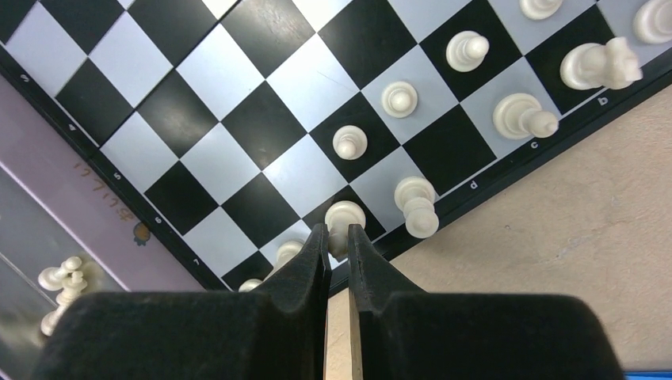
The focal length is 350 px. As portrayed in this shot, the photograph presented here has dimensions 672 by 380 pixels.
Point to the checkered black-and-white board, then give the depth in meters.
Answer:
(198,166), 0.178 meters

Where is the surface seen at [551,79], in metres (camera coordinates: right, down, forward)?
(0.089, -0.050, 0.145)

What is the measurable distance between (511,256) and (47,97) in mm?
261

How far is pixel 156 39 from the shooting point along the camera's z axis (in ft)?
0.525

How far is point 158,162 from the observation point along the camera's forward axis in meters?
0.180

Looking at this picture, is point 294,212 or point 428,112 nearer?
point 428,112

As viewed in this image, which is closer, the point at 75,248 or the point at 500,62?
the point at 500,62

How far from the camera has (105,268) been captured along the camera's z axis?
162 mm

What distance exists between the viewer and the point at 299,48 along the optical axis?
0.154m

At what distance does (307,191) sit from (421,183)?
0.185ft

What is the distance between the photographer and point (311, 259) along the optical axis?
0.329 feet

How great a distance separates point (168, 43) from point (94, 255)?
0.348 feet

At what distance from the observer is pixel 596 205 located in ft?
0.576

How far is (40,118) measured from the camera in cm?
18.1

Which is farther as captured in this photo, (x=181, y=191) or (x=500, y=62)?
(x=181, y=191)

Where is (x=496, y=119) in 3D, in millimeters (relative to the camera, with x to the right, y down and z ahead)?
(67, -33, 149)

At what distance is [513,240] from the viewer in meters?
0.187

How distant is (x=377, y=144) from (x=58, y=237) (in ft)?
0.705
